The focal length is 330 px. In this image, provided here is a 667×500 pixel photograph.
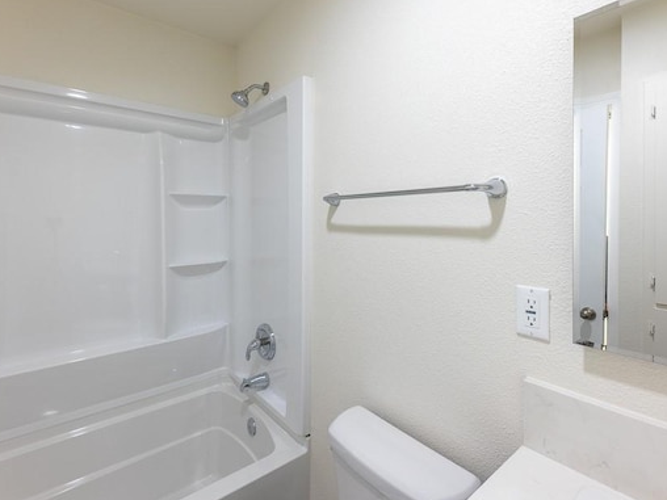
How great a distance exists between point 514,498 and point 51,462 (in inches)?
74.7

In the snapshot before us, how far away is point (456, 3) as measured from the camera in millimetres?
882

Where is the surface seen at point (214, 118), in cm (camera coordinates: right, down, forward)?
(-72, -79, 201)

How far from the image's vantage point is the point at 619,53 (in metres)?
0.64

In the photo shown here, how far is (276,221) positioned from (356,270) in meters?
0.64

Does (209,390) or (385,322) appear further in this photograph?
(209,390)

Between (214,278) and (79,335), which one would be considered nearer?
(79,335)

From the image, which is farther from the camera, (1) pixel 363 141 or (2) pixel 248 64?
(2) pixel 248 64

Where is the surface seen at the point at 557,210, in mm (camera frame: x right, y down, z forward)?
(484, -86, 713)

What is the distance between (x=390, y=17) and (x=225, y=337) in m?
1.89

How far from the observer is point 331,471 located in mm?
1334

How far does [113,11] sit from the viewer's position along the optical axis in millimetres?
1707

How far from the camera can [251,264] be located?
1.96m

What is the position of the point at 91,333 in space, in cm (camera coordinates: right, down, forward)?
(-124, 43, 173)

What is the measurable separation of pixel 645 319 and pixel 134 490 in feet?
7.14

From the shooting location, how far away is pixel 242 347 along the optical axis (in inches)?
81.0

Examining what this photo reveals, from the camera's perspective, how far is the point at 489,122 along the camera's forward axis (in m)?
0.82

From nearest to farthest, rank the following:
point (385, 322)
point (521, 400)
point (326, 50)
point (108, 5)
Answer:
point (521, 400) → point (385, 322) → point (326, 50) → point (108, 5)

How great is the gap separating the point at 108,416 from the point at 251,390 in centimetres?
71

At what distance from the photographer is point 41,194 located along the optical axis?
158 centimetres

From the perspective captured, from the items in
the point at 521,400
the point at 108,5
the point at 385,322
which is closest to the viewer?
the point at 521,400

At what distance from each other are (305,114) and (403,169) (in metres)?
0.58

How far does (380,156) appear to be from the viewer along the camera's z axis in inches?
43.9
